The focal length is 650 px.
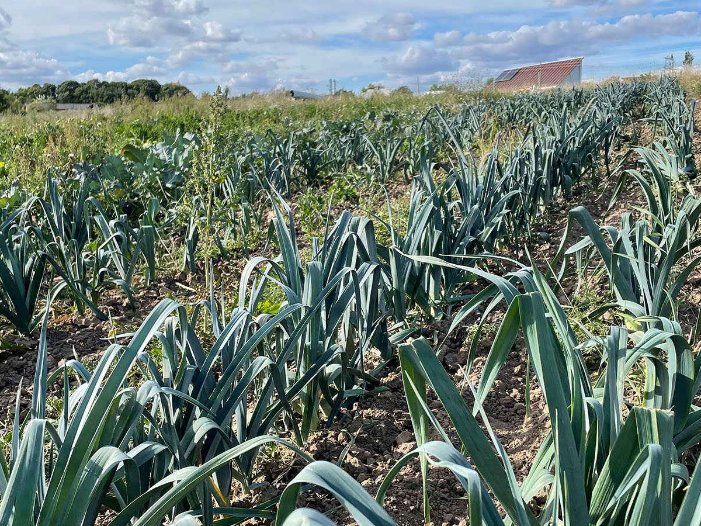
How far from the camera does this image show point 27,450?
102cm

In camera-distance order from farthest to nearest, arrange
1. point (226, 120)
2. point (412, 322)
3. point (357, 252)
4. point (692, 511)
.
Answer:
1. point (226, 120)
2. point (412, 322)
3. point (357, 252)
4. point (692, 511)

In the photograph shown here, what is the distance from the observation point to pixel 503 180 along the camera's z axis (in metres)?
3.06

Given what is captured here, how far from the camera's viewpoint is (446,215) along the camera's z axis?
104 inches

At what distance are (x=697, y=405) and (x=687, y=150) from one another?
3.37 meters

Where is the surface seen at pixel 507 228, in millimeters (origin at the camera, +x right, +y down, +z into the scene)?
(815, -180, 3373)

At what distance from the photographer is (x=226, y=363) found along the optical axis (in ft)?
4.86

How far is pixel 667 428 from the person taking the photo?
0.97 meters

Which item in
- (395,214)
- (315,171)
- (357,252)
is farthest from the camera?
(315,171)

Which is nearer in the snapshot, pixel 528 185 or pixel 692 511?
pixel 692 511

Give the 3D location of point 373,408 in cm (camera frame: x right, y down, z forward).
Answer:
(8, 48, 213)

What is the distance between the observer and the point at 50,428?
1151 millimetres

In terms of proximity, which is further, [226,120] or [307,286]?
[226,120]

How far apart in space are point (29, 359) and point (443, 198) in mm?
1835

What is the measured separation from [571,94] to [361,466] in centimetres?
1234

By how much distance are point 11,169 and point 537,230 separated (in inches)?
205

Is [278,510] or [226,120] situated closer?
[278,510]

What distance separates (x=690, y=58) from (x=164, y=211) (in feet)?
124

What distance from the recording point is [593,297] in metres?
2.78

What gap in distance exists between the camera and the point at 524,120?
7.90 meters

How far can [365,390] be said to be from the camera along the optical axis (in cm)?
209

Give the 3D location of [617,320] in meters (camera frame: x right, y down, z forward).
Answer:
(1.07, 0.23, 2.62)

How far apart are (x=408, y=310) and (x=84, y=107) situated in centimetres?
1387
